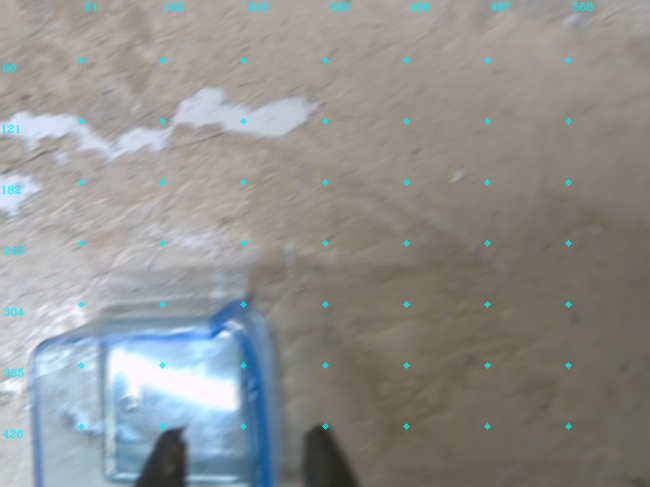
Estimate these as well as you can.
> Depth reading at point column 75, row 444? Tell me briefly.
5.7 inches, roughly.
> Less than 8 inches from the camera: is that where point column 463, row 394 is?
yes
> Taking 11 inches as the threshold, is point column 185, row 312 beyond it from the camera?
no
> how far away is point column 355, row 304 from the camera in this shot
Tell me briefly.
Point column 355, row 304 sits about 5.6 inches away.
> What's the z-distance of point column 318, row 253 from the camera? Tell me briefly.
Approximately 5.6 inches.
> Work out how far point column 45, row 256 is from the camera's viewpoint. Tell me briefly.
I'd estimate 5.5 inches.
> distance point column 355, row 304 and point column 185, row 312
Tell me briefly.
Around 1.9 inches, point to point.
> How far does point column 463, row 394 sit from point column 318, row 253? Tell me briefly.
I get 2.0 inches.
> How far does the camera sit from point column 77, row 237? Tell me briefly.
Estimated at 5.5 inches.
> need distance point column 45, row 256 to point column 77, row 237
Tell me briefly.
About 0.5 inches.
